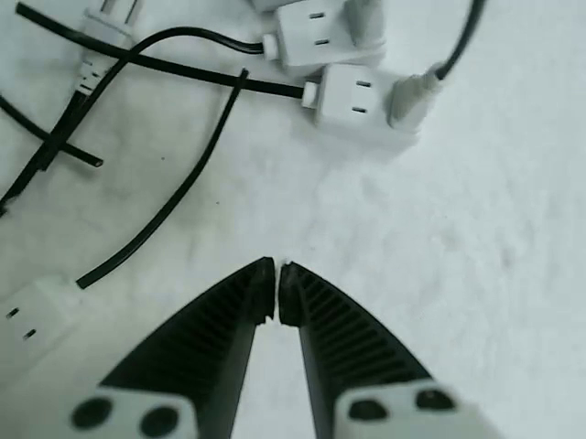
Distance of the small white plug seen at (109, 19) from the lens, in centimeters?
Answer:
The camera is separated from the small white plug seen at (109, 19) by 20 cm.
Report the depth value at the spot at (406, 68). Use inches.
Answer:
The depth of the spot at (406, 68) is 8 in.
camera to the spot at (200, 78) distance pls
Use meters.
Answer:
The camera is separated from the spot at (200, 78) by 0.20 m.
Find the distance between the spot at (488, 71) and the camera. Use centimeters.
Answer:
Measured from the camera, the spot at (488, 71) is 20 cm away.
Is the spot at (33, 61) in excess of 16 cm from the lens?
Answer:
Yes.
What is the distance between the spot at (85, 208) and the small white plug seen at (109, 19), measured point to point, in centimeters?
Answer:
The spot at (85, 208) and the small white plug seen at (109, 19) sit about 9 cm from each other.
